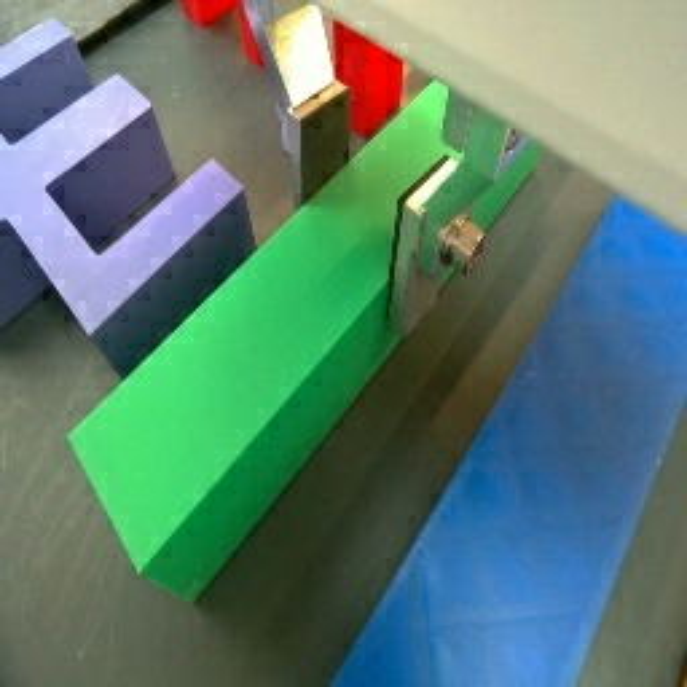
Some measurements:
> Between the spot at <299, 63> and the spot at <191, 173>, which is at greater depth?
spot at <191, 173>
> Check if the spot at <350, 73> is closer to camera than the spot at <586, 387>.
nope
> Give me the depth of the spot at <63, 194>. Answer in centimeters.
17.0
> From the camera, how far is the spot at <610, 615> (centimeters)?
12.1
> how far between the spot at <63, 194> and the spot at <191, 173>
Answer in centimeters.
5.8
